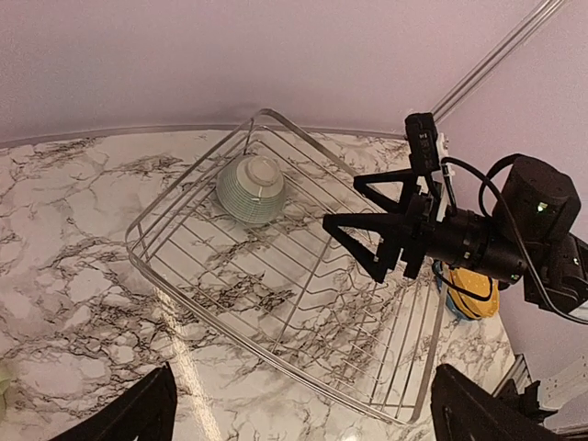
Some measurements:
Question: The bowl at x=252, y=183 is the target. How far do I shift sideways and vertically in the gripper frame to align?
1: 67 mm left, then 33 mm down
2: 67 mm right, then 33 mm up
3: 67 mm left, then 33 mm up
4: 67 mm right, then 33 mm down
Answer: 1

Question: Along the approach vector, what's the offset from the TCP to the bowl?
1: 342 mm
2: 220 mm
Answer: 1

